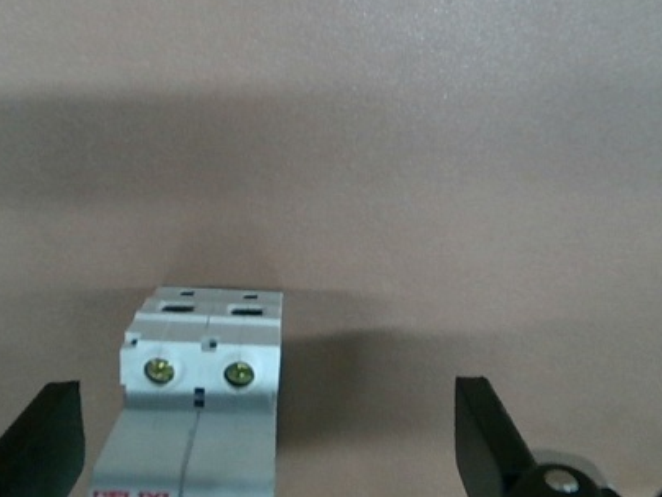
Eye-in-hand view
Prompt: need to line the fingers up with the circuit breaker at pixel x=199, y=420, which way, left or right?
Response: left

